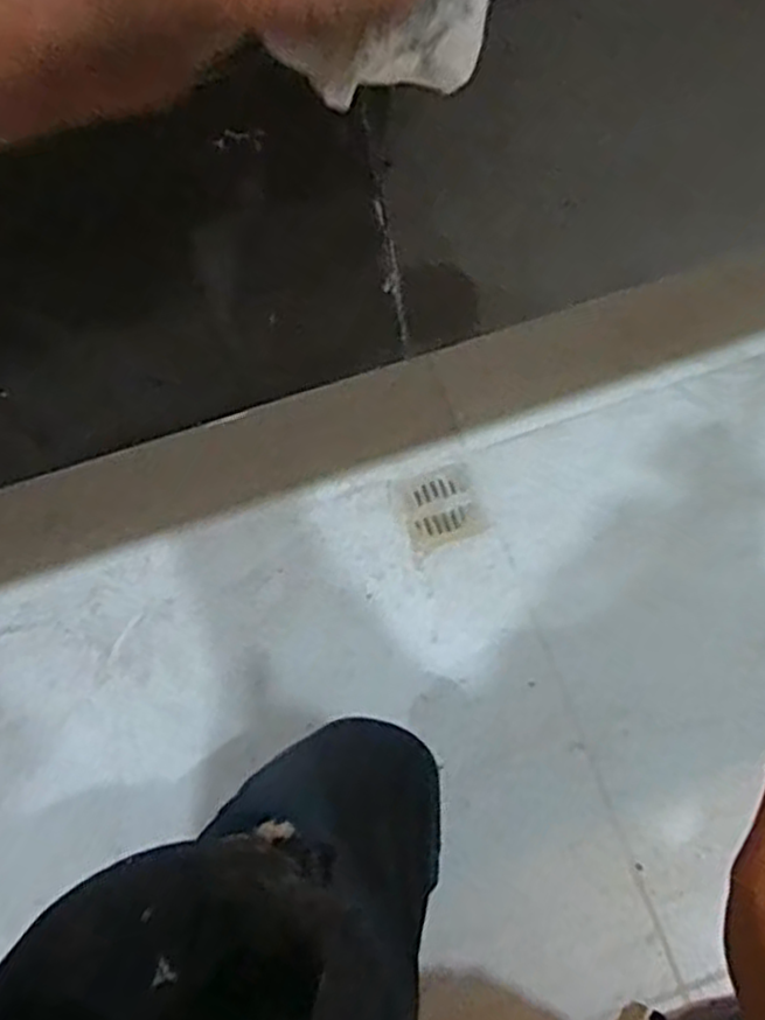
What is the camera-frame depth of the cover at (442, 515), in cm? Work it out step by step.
Opposite edges: (402, 524), (477, 495)
Actual size across the line of sight ≈ 9.5 cm
Size in the image = √((477 − 402)² + (524 − 495)²) = 80 px
Focal length ≈ 860 px
Distance from the camera = focal length × actual size / size in the image = 860 × 9.5 / 80 = 102.1 cm
